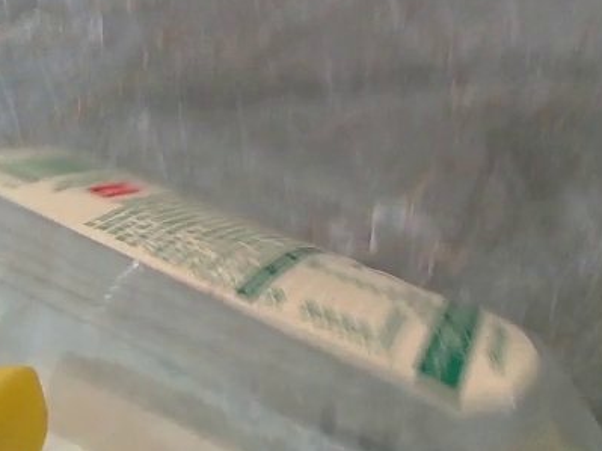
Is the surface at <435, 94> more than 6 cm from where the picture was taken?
yes
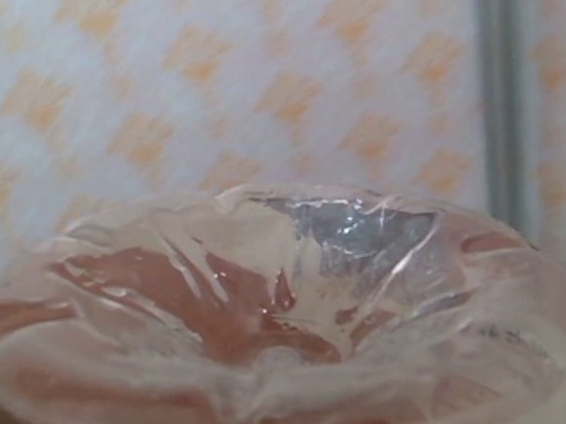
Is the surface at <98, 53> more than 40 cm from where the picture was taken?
yes
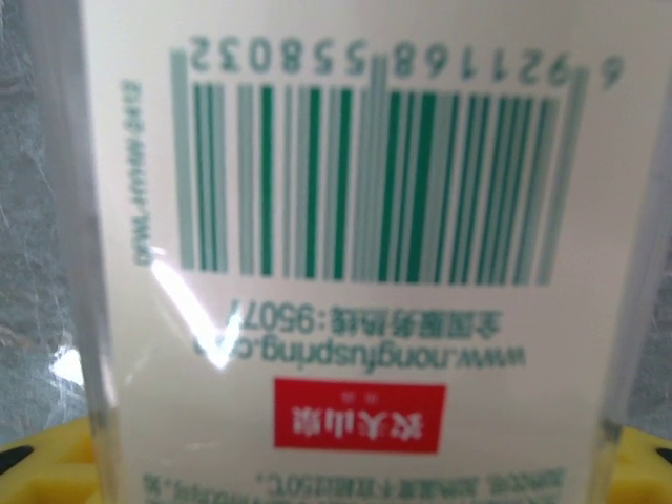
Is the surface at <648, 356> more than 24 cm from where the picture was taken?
no
